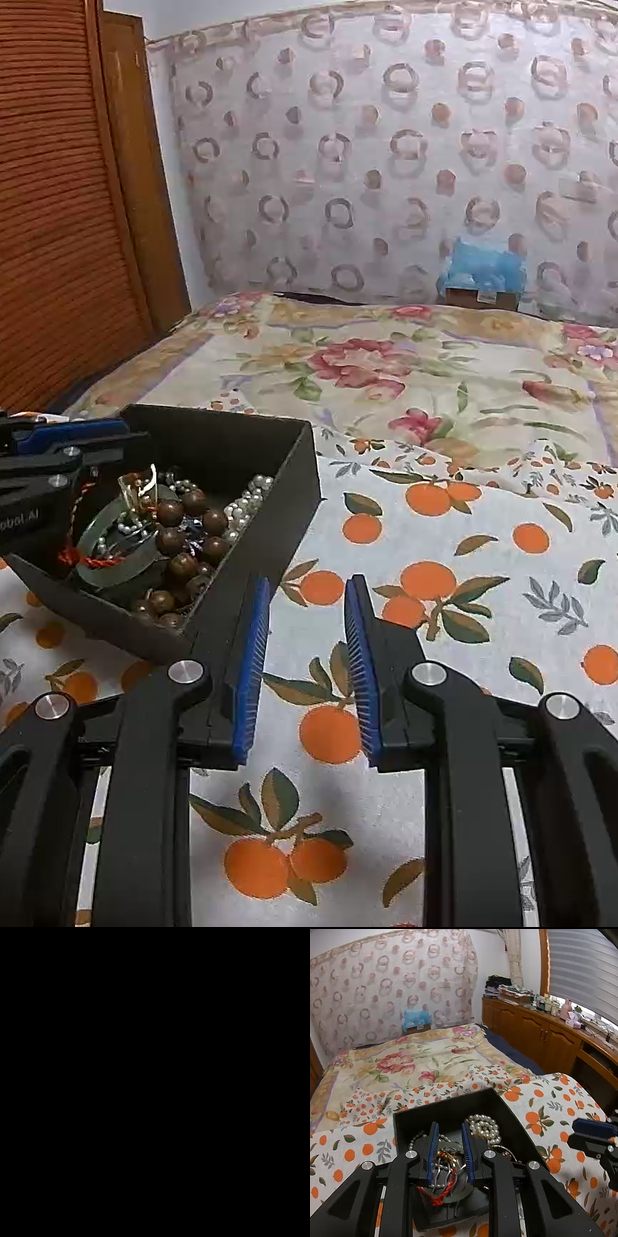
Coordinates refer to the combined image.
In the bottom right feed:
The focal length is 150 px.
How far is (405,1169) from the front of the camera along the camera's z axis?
61mm

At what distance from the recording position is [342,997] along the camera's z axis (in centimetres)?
106.0

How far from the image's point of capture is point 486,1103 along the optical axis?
0.195m

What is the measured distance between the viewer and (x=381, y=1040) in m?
1.664

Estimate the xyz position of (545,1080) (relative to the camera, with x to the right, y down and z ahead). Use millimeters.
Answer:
(183, -6, 293)

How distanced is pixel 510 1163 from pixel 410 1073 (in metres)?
0.785

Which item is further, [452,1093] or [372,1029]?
[372,1029]

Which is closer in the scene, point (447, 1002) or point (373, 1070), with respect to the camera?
point (373, 1070)

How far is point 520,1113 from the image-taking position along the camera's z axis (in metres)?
0.225

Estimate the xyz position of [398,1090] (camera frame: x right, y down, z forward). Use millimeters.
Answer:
(-292, 34, 603)

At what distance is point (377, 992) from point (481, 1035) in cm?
136.6

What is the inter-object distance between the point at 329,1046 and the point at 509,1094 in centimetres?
219.7

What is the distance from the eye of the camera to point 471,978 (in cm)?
162.3

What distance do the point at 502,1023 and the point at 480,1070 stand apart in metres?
1.320

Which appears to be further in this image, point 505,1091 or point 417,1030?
point 417,1030

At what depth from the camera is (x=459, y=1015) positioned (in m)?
1.886

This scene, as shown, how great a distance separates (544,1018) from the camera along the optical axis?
1.142 meters

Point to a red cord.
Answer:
[443, 1194]

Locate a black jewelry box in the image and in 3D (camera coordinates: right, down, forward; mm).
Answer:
(451, 1104), at (-15, 26, 174)
